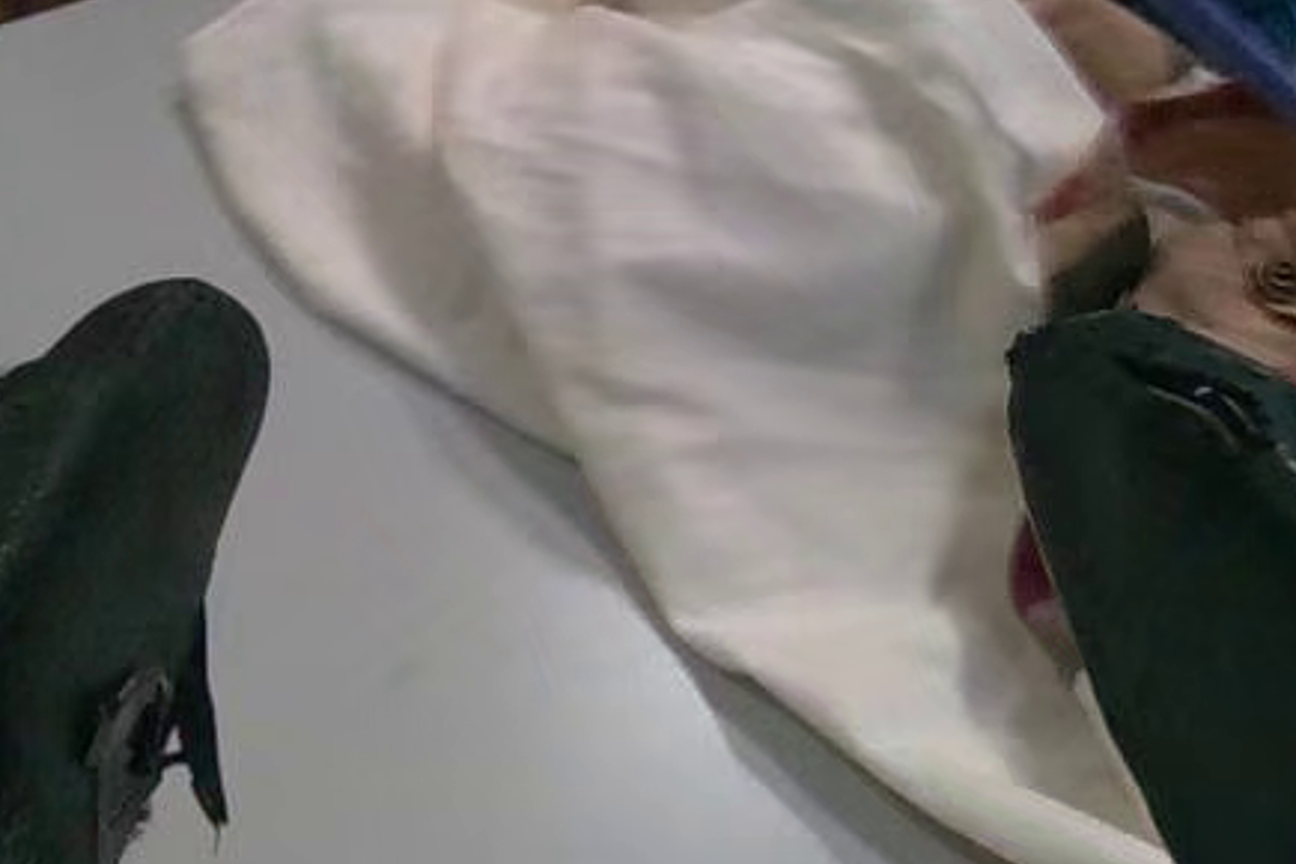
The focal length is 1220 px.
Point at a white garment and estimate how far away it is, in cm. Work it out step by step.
Location: (770, 204)
Edges: (635, 568), (1075, 74)
Size in pixels = sqrt((1075 - 635)^2 + (568 - 74)^2) = 662 px
True size: about 16.0 cm
Distance = focal length * true size / size in pixels = 1220 * 16.0 / 662 = 29.5 cm
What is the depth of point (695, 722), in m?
0.252
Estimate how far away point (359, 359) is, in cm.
36.7
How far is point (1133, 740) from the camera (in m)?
0.084
